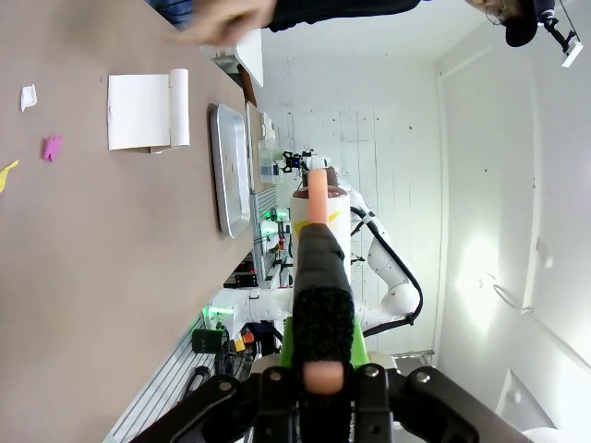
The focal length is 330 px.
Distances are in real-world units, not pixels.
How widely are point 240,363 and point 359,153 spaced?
9.575ft

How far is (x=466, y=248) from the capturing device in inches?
121.33

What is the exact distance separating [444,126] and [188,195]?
3517mm

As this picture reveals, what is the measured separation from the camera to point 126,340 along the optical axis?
400 mm

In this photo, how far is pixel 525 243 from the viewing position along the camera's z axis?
6.611 feet

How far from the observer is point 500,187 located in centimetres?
235.8

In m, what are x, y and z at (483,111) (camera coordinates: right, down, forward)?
(1.638, -1.008, 2.490)

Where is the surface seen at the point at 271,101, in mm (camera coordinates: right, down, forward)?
(-271, -1442, 3690)

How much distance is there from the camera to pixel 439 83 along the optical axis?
11.013 ft

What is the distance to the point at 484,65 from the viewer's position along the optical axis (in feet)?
7.612

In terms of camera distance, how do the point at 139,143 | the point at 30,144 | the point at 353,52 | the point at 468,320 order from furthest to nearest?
the point at 353,52, the point at 468,320, the point at 139,143, the point at 30,144

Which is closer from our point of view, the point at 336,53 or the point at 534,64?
the point at 534,64

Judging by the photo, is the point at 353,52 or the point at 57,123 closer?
the point at 57,123

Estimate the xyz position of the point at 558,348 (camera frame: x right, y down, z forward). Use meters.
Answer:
(1.659, 0.768, 1.550)

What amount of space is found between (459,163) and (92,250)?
11.357 ft

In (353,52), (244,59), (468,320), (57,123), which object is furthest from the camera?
(353,52)

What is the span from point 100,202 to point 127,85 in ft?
0.523

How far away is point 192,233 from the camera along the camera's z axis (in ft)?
2.202

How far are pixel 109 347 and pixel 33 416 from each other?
0.154 metres

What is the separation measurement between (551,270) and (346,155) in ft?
8.220

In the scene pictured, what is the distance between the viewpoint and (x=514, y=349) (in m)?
2.076

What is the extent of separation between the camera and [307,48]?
3.310 m

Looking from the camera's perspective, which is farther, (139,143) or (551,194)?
(551,194)
